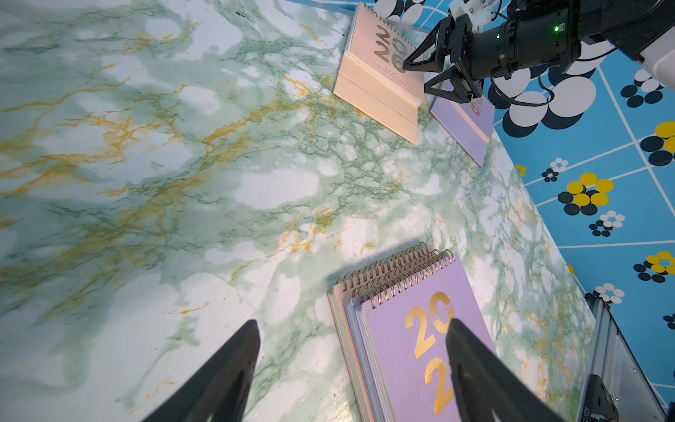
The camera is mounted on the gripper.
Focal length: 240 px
1. Check whether point x=363, y=407 lies at a greater depth than point x=71, y=176. (Y/N)
Y.
2. From where this photo was taken, how far away is point x=626, y=262?
53.0 cm.
3. What depth does the camera see point x=251, y=276 at?
20.0 cm.
4. I need to know which is nearer the camera, point x=472, y=356 or point x=238, y=170.
Point x=472, y=356.
5. How far into the scene is point x=139, y=23, counting from the camera?
21.9 cm.
